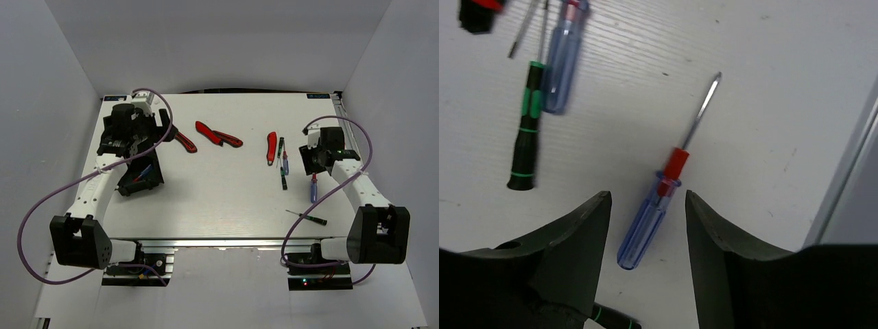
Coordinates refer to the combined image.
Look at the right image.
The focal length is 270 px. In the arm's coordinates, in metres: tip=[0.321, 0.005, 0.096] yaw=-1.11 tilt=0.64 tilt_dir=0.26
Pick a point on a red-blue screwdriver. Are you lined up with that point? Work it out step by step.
Red-blue screwdriver: pixel (648, 222)
Spot straight below the gripper: (636, 161)
Gap right in the image ≈ 0.009 m
Gap up in the image ≈ -0.054 m
Image right, in the arm's axes = (cos(yaw), sin(yaw)) = (cos(-1.11), sin(-1.11)) = (0.445, -0.896)
Image up, in the arm's axes = (-sin(yaw), cos(yaw)) = (0.896, 0.445)
Move = gap right * image right + gap up * image up = 0.009 * (0.445, -0.896) + (-0.054) * (0.896, 0.445) = (-0.044, -0.032) m
New position = tip + move = (0.321, 0.005) + (-0.044, -0.032) = (0.277, -0.027) m
Length of the move = sqrt((-0.044)^2 + (-0.032)^2) = 0.054 m
Lined up (within 0.02 m)? 0.054 >= 0.02, so no
